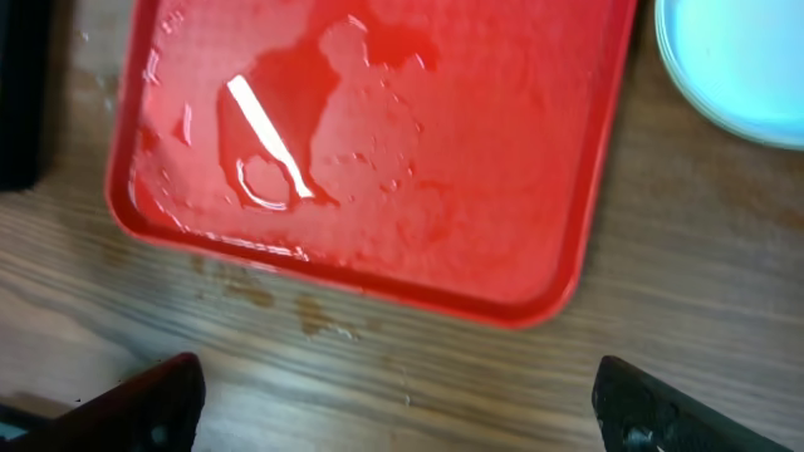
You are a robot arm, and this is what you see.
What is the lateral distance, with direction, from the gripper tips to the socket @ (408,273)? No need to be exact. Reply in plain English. I don't see any socket in this image.
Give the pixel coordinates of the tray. (376,150)
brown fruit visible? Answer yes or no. no
